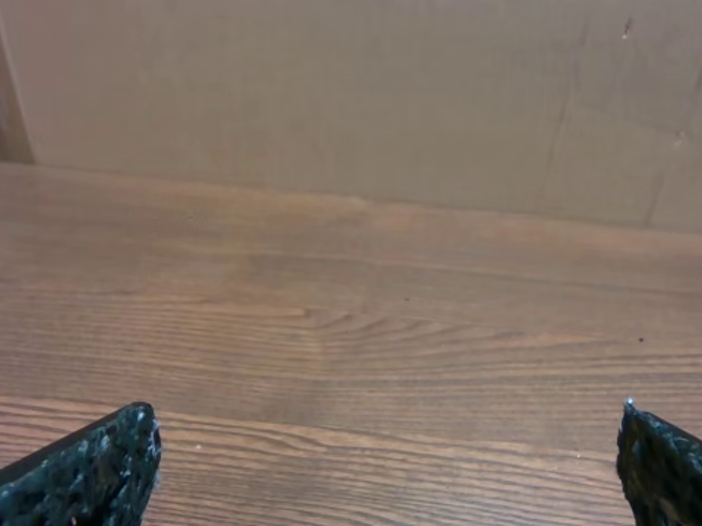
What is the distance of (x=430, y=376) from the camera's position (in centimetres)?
34.2

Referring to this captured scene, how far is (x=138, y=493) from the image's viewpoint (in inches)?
3.60

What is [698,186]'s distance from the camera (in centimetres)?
55.7

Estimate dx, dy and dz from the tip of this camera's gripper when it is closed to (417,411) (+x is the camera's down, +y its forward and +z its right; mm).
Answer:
(65, 218, 36)

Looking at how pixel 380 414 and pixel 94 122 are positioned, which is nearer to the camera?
pixel 380 414

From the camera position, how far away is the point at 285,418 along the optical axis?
12.11 inches

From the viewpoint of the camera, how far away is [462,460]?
0.281 meters

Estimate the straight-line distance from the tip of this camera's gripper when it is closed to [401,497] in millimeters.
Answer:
192

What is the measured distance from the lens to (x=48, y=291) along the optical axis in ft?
1.382

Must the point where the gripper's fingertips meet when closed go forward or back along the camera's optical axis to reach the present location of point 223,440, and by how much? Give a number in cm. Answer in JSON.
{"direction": "forward", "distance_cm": 19.8}

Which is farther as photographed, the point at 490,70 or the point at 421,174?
the point at 421,174

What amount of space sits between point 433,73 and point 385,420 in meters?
0.405

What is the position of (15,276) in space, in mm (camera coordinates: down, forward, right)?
(12, 440, -290)

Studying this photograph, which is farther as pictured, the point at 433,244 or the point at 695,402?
the point at 433,244

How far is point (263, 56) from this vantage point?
22.13 inches

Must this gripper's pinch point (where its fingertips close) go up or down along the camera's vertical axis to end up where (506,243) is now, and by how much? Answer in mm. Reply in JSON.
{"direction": "up", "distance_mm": 56}

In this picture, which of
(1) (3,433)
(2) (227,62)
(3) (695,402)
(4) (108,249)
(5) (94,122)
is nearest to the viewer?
(1) (3,433)

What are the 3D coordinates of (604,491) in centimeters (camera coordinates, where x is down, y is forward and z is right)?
(13.4, 26.2, 14.8)

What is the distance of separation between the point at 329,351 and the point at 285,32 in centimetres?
38.0

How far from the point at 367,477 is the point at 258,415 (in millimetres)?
82

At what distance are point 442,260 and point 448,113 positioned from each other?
0.194 metres

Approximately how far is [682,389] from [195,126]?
58.9cm

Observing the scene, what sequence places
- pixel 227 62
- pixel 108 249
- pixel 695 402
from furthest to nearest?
1. pixel 227 62
2. pixel 108 249
3. pixel 695 402

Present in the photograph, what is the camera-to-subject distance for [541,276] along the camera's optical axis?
0.467 metres

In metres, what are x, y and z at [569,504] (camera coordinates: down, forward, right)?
(0.137, 0.255, 0.123)

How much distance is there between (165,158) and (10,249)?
0.722 feet

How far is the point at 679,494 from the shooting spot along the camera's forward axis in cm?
7.3
